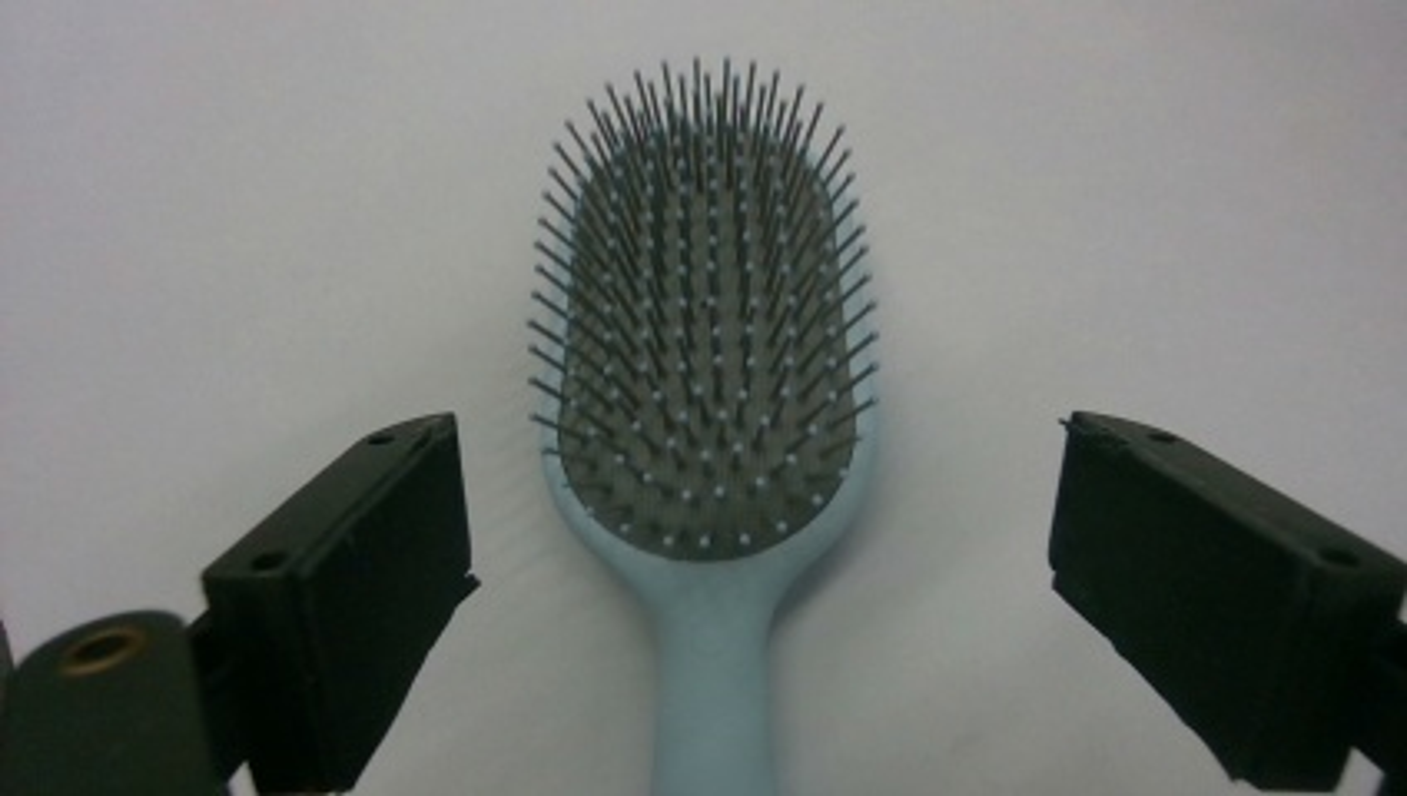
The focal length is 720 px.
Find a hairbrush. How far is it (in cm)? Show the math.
Position in the image: (708, 406)
Edges: (542, 434), (873, 423)
Apparent span = sqrt((873 - 542)^2 + (434 - 423)^2) = 331 px
Actual span: about 6.4 cm
Distance = focal length * actual span / apparent span = 720 * 6.4 / 331 = 13.9 cm
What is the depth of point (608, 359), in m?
0.14
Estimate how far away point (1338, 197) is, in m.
0.17
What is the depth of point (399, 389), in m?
0.17
